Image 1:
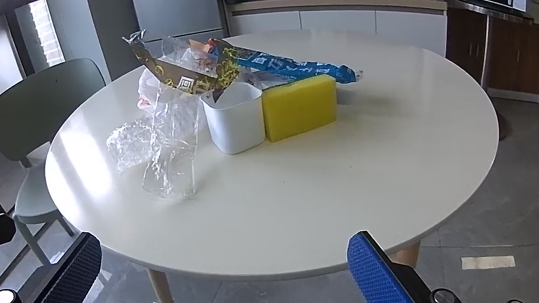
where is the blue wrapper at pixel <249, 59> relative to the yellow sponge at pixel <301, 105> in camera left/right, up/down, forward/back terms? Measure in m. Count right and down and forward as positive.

[-0.053, -0.076, 0.076]

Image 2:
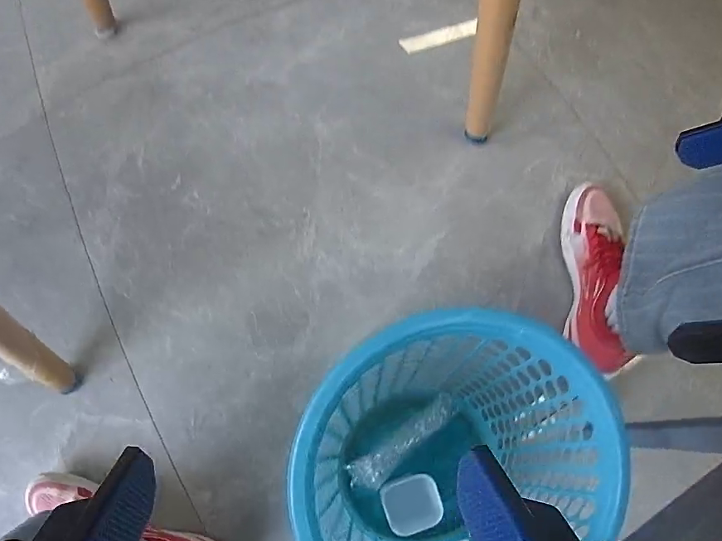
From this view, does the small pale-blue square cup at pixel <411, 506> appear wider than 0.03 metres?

yes

